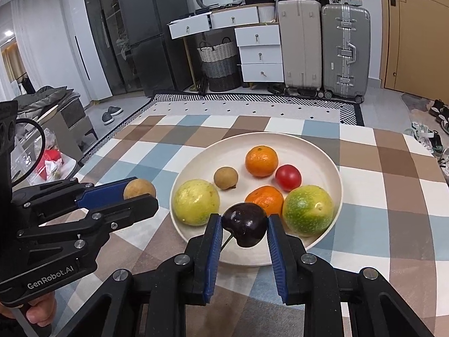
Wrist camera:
**So how far away from us is the red tomato @ (287, 175) in this picture? Answer in meters. Leave out the unit.**
0.229

**I want to know how far the white plate @ (317, 169) is from the camera. Answer in meters. Leave out the unit.**
0.251

**How wide is the small brown fruit @ (225, 178) from the gripper's point of view? Answer in meters. Leave out the unit.**
0.029

**Looking at the dark purple fruit @ (246, 220), how wide is it? Answer in meters. Leave out the unit.**
0.023

**Which sits in front relative to the camera, the dark purple fruit @ (246, 220) or the small brown fruit @ (225, 178)?**
dark purple fruit

**How far is the small brown fruit @ (225, 178) to the dark purple fruit @ (246, 220)? Answer in meters. Leave out the unit.**
0.135

